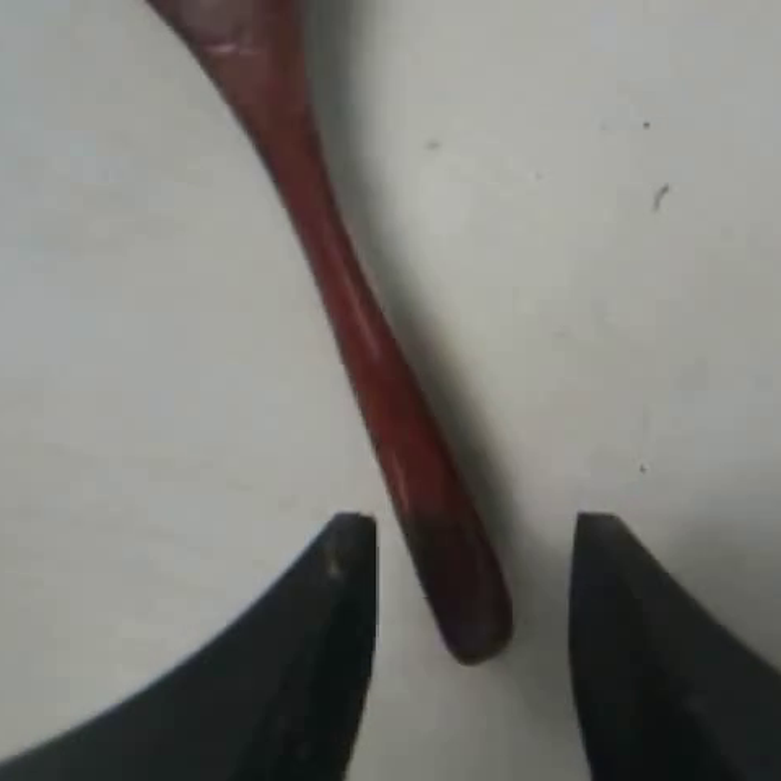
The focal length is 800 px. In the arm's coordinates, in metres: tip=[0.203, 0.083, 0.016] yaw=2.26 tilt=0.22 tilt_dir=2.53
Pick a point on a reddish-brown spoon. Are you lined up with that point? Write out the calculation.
Reddish-brown spoon: at (246, 41)
Where the gripper would land: (453, 503)
Offset right in the picture ≈ -0.030 m
Offset up in the picture ≈ 0.074 m
Picture right, in the arm's axes = (cos(yaw), sin(yaw)) = (cos(2.26), sin(2.26)) = (-0.636, 0.772)
Picture up, in the arm's axes = (-sin(yaw), cos(yaw)) = (-0.772, -0.636)
Move = offset right · picture right + offset up · picture up = -0.030 · (-0.636, 0.772) + 0.074 · (-0.772, -0.636) = (-0.038, -0.070) m
Goal = tip + move = (0.203, 0.083) + (-0.038, -0.070) = (0.165, 0.013) m
Length of the move = √((-0.038)² + (-0.070)²) = 0.080 m
Lined up (within 0.02 m)? 0.080 ≥ 0.02, so no
